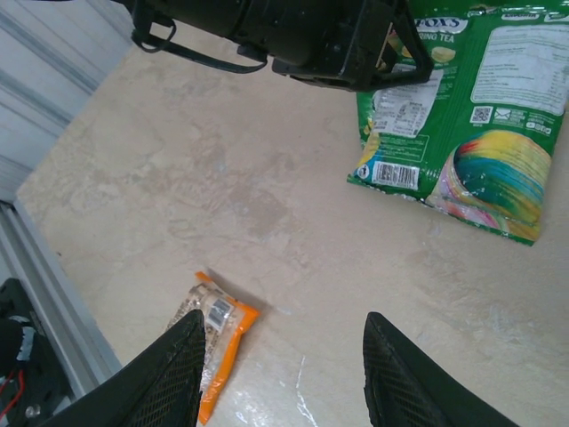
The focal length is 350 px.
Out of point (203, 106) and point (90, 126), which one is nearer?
point (203, 106)

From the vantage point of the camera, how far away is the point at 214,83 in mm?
437

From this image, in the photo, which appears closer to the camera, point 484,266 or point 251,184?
point 484,266

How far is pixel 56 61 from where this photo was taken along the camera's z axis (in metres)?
0.563

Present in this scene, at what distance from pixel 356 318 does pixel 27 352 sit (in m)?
0.361

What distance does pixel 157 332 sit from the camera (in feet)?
1.084

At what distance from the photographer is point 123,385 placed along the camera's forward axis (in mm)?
62

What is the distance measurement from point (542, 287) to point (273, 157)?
24.0cm

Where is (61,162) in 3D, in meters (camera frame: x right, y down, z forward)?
(-0.332, -0.074, 0.523)

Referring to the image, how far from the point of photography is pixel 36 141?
597 mm

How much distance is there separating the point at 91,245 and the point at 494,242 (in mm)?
419

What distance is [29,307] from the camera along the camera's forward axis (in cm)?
42.2

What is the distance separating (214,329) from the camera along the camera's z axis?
0.287 meters

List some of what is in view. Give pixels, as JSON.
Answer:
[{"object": "small clear packet", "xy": [216, 325]}]

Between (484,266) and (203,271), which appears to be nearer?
(484,266)

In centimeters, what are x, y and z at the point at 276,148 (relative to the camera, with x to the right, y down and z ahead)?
(-0.5, -6.4, 35.4)

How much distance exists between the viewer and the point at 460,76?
0.250m

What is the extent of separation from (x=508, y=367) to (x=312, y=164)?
0.212 metres
